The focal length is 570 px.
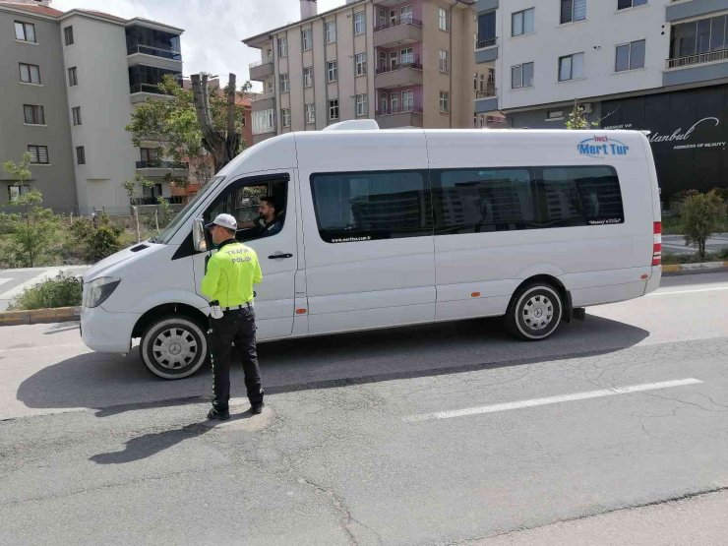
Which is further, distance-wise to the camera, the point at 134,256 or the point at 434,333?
the point at 434,333

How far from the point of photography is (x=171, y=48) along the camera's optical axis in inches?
1929

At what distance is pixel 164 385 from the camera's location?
583cm

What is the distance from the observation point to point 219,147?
41.2ft

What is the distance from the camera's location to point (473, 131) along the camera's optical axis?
688cm

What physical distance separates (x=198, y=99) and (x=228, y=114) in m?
0.79

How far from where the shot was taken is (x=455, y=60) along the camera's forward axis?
43.0m

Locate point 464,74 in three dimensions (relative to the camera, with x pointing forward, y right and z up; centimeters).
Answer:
(4397, 776, 1529)

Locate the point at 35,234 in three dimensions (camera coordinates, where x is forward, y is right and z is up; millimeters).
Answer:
(15203, -8729, 1021)

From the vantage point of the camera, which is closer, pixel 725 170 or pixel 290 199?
pixel 290 199

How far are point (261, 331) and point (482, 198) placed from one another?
3.01 metres

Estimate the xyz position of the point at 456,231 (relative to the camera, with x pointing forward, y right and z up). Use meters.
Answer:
(6.70, 1.09, 0.48)

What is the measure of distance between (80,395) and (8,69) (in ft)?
150

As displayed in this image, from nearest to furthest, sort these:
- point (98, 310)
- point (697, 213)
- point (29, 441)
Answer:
1. point (29, 441)
2. point (98, 310)
3. point (697, 213)

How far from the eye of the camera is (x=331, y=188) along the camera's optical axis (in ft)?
20.5

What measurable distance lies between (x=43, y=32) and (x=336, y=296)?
48.4m

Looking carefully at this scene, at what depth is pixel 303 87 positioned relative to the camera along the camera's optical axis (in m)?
46.6

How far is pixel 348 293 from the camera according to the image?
6.34 m

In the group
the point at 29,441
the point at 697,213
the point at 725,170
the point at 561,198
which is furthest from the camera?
the point at 725,170

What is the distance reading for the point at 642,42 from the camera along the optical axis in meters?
29.1

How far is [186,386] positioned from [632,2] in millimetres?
32030

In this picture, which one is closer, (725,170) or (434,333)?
(434,333)

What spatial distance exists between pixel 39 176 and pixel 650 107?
140 feet
